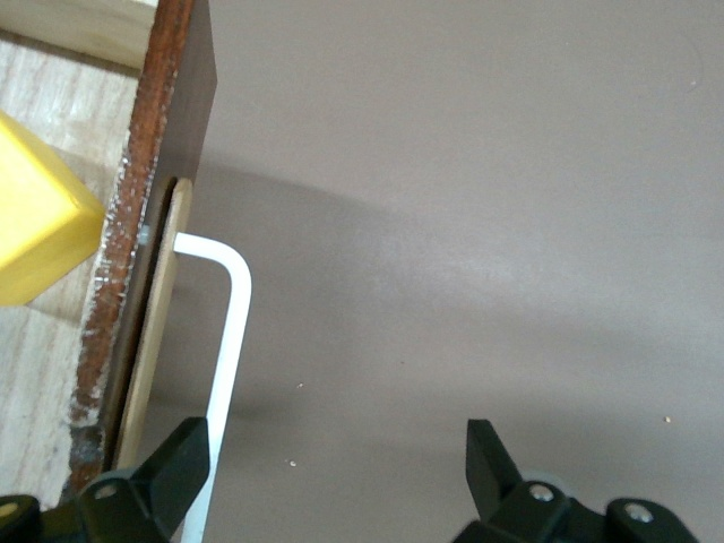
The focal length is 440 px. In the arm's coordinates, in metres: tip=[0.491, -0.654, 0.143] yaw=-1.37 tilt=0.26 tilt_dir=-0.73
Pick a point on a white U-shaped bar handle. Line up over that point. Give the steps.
White U-shaped bar handle: pixel (227, 341)
Where the gripper would land: (306, 378)
Offset right in the picture ≈ -0.038 m
Offset up in the picture ≈ 0.040 m
Picture right, in the arm's axes = (cos(yaw), sin(yaw)) = (cos(-1.37), sin(-1.37)) = (0.199, -0.980)
Picture up, in the arm's axes = (-sin(yaw), cos(yaw)) = (0.980, 0.199)
Move = offset right · picture right + offset up · picture up = -0.038 · (0.199, -0.980) + 0.040 · (0.980, 0.199) = (0.032, 0.045) m
New position = tip + move = (0.491, -0.654) + (0.032, 0.045) = (0.523, -0.609) m
Length of the move = √(0.032² + 0.045²) = 0.055 m
Lined up already (within 0.02 m)? 0.055 ≥ 0.02, so no
